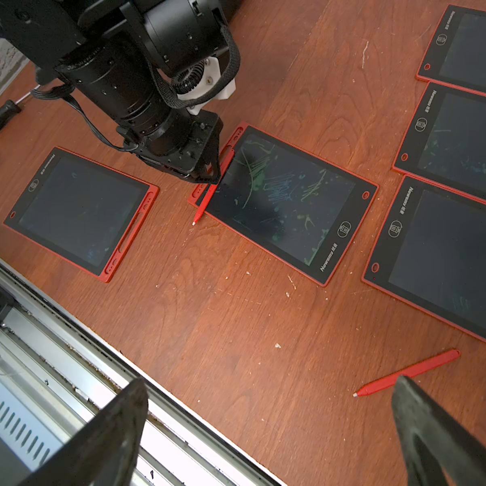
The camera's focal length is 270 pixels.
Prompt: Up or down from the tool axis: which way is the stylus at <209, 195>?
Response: down

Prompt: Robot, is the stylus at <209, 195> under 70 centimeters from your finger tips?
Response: yes

